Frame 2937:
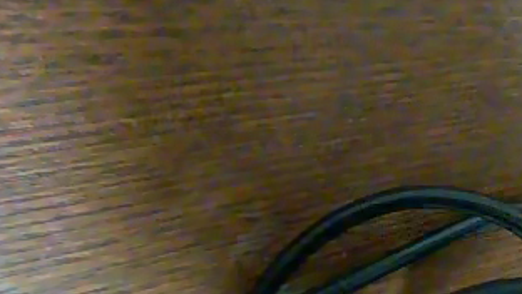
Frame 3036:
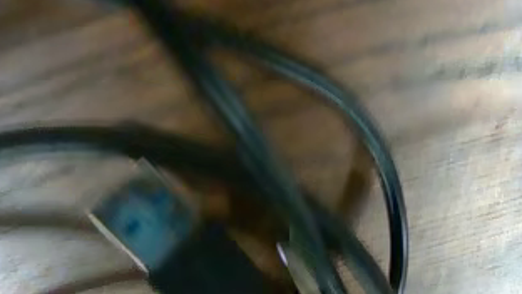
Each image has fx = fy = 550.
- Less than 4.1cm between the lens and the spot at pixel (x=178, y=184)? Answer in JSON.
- {"answer": false}
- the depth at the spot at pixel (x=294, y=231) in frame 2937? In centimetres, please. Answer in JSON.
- {"answer_cm": 8.7}
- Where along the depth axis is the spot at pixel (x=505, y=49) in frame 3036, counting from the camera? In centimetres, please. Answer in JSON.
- {"answer_cm": 8.6}
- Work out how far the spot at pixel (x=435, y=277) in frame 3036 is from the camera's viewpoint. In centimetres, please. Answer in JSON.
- {"answer_cm": 11.7}
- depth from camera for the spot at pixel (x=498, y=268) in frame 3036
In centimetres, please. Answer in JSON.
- {"answer_cm": 11.8}
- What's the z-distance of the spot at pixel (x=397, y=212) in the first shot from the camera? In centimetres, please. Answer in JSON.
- {"answer_cm": 9.2}
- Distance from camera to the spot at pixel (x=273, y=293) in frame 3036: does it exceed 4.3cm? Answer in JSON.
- {"answer": true}
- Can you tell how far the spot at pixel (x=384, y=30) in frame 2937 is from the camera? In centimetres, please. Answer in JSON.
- {"answer_cm": 7.9}
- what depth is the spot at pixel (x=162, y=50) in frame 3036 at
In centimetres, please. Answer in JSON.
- {"answer_cm": 8.0}
